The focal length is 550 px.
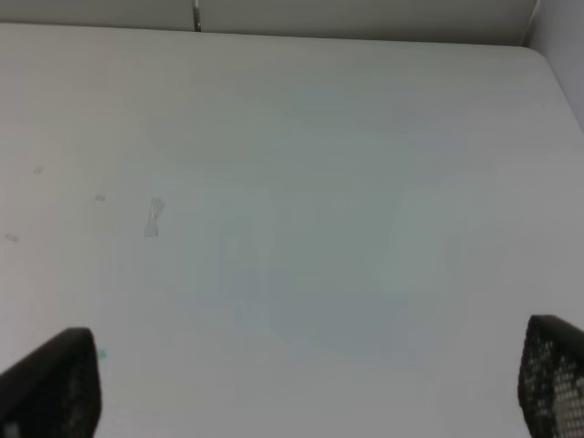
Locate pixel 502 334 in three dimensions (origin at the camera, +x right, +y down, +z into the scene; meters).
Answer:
(0.155, 0.085, 0.419)

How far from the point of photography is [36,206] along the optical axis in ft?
1.55

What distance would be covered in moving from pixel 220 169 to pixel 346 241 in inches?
5.45

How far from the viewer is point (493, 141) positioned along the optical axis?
0.56 m

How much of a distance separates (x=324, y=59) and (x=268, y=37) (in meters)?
0.07

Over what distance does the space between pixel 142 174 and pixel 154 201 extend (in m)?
0.04

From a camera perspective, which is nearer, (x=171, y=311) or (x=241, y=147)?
(x=171, y=311)

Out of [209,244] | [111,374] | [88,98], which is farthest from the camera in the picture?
[88,98]

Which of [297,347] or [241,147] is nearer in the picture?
[297,347]

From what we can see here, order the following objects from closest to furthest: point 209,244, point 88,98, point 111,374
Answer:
1. point 111,374
2. point 209,244
3. point 88,98

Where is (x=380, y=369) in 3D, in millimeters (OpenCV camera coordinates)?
(61, 105, 396)

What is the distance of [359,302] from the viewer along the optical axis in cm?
43.1

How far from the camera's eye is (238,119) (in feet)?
1.85

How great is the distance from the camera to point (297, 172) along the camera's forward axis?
521mm

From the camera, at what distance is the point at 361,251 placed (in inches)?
18.25

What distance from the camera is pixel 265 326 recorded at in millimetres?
413

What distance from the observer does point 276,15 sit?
0.67 m

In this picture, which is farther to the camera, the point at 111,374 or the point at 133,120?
the point at 133,120

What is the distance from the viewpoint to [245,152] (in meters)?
0.53

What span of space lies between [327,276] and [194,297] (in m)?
0.10

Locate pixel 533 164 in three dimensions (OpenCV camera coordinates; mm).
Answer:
(232, -55, 545)

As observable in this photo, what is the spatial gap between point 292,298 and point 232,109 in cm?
23.5

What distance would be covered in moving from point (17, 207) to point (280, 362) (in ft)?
0.85
